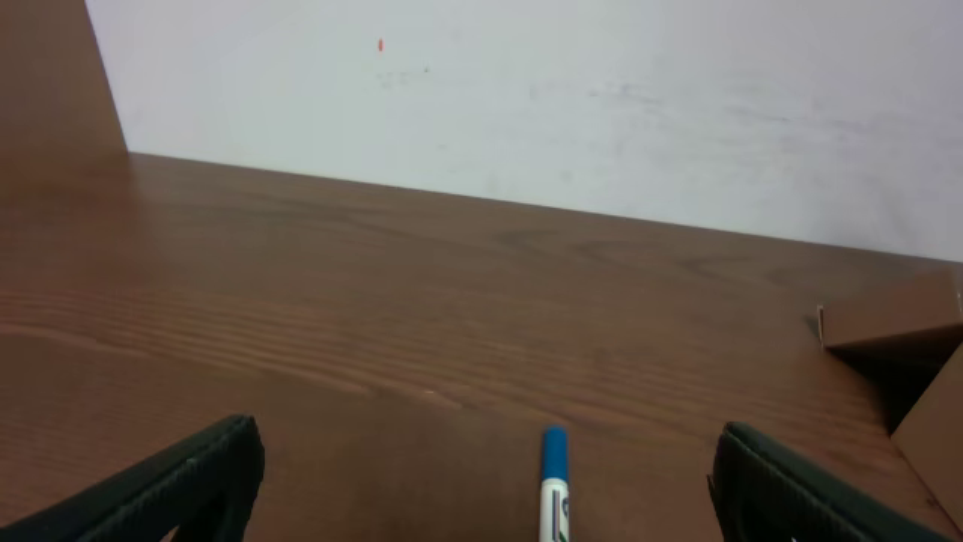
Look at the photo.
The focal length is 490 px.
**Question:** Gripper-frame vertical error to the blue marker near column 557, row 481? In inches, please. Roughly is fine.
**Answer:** 6 in down

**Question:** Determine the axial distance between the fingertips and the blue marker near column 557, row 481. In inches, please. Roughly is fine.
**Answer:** around 5 in

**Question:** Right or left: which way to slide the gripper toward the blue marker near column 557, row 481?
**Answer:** right

